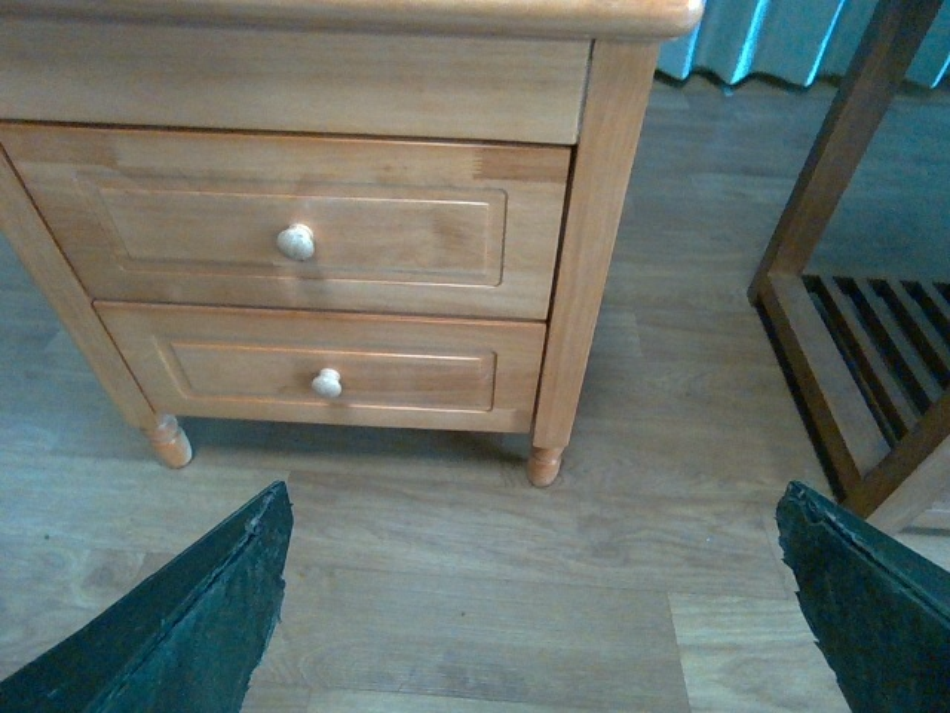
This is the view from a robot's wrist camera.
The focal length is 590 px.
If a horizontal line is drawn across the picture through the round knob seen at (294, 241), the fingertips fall below it.
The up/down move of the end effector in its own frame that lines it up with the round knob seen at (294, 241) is 0.06 meters down.
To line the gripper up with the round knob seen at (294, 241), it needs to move 0.13 meters to the left.
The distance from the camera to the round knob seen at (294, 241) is 0.41 meters.
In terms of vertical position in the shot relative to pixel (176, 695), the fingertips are further up.
